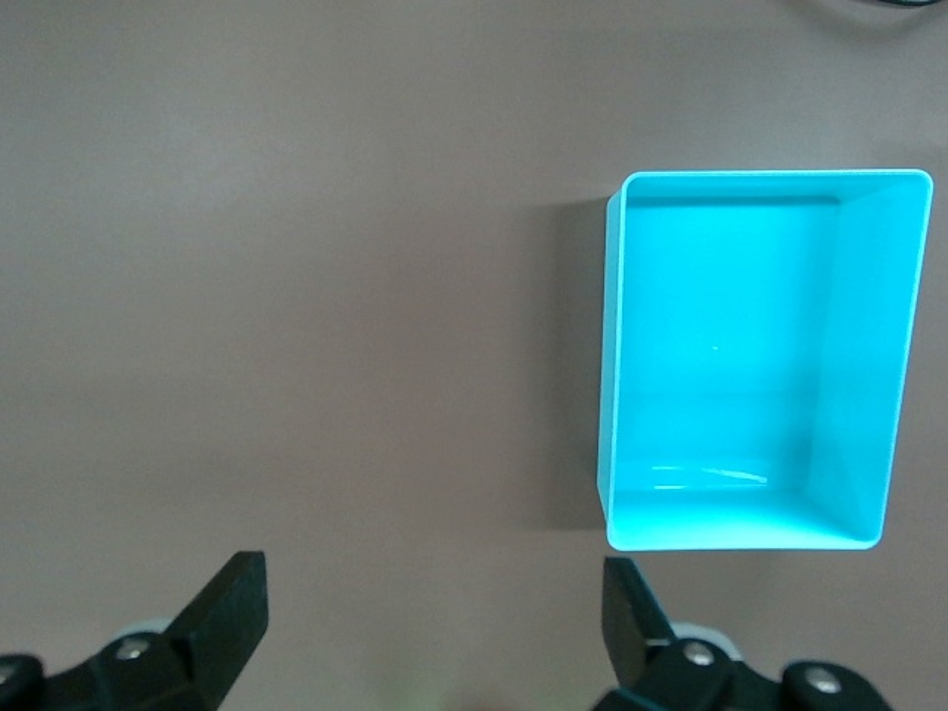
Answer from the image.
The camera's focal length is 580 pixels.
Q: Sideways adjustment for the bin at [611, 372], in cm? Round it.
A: 13 cm to the right.
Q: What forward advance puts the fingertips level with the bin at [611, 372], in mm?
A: 348 mm.
